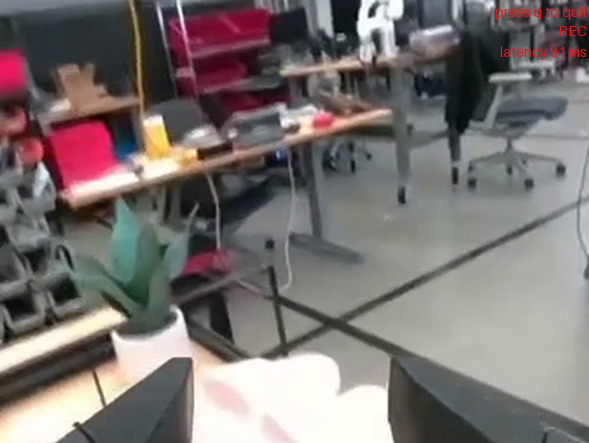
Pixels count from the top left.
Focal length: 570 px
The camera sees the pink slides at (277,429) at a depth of 45.2 cm.
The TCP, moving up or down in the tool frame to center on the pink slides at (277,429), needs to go 21.2 cm down.
